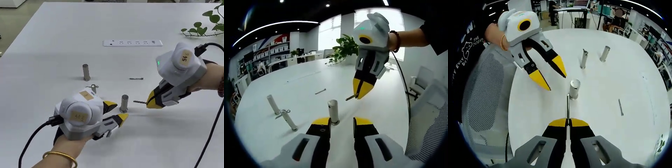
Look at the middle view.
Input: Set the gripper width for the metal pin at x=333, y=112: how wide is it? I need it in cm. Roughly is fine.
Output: 2 cm
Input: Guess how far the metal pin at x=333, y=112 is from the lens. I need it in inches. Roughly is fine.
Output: 6 in
